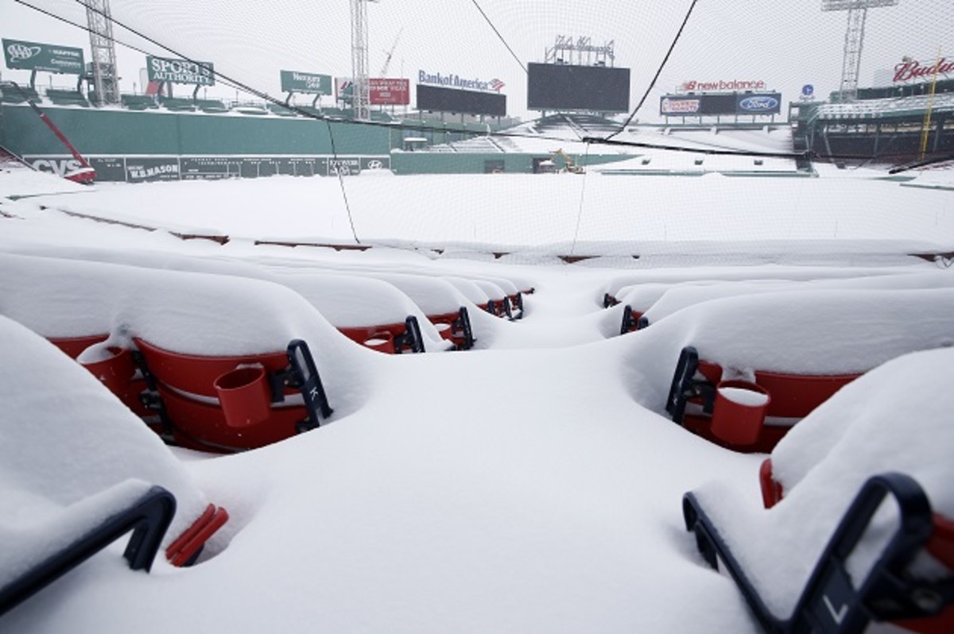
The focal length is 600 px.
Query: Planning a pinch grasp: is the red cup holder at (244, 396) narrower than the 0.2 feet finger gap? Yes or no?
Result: no
